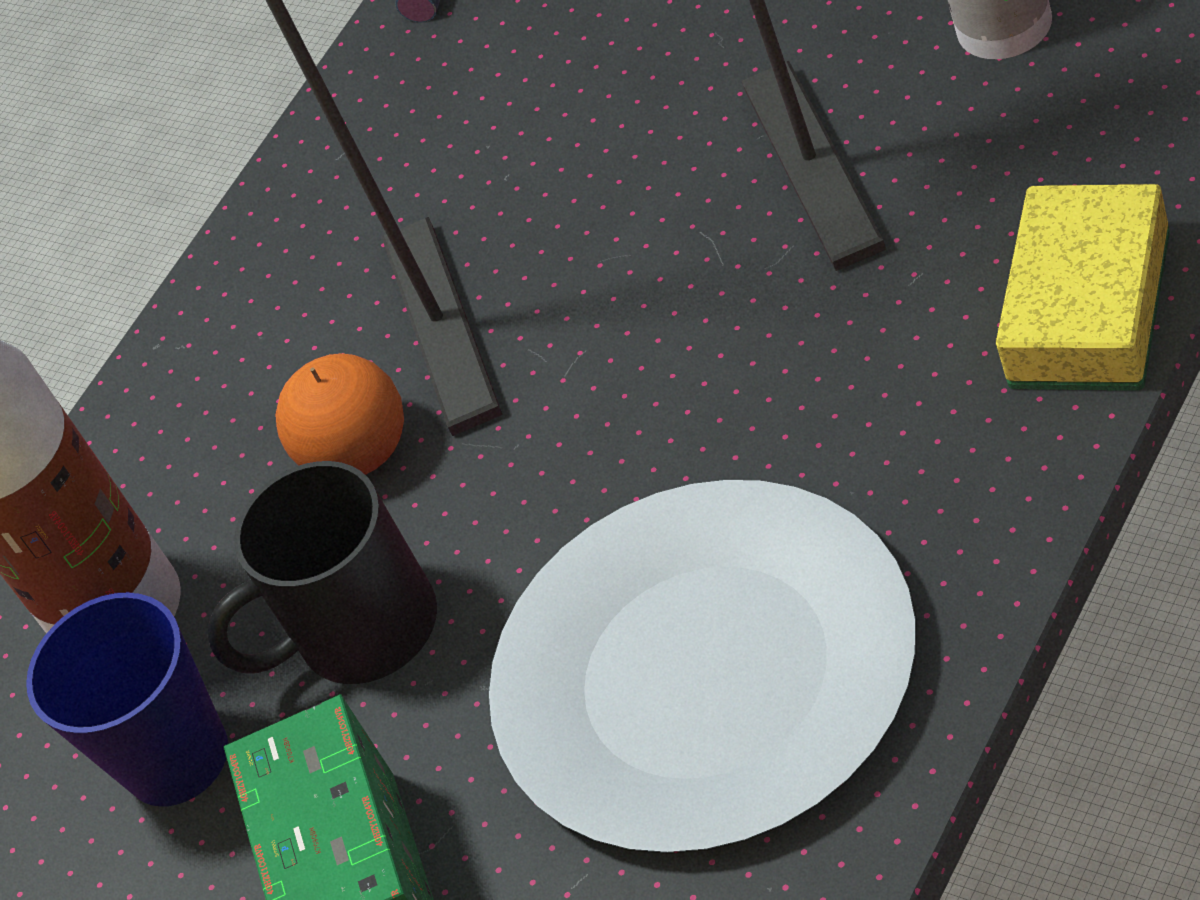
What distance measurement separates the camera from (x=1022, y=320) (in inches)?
57.56

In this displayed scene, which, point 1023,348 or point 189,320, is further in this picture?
point 189,320

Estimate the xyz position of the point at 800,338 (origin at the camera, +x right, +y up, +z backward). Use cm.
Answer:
(10.8, 6.0, -154.8)

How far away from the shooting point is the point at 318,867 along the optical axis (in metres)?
1.334

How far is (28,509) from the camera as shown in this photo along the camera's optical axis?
4.743ft

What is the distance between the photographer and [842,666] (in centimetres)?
140.2

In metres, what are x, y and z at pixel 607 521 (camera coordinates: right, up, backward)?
(0.004, -0.037, -1.489)

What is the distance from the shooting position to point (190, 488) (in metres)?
1.610

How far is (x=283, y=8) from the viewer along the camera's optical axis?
1434 millimetres

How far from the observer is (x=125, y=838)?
1.474 m

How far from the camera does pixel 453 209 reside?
5.530 ft

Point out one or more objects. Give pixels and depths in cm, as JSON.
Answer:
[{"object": "sponge", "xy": [1084, 287], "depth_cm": 146.4}, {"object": "mug", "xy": [336, 606], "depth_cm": 143.9}]

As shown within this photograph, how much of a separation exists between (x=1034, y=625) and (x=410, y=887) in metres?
0.326

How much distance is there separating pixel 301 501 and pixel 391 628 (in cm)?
8.2

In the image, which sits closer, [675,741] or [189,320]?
[675,741]

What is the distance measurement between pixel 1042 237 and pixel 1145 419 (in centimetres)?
11.3

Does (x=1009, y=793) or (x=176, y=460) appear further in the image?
(x=1009, y=793)

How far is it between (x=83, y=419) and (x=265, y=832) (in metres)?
0.397
